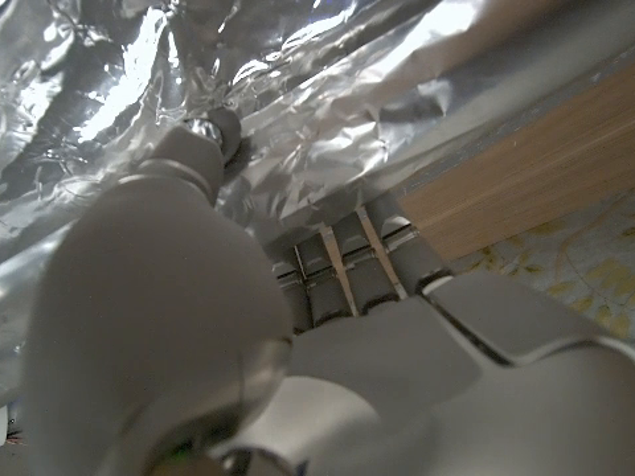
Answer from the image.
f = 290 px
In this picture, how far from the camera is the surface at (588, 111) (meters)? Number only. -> 0.261
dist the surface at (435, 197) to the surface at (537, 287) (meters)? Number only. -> 0.208
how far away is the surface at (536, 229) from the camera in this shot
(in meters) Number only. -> 0.448
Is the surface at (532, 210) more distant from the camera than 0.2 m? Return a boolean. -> True
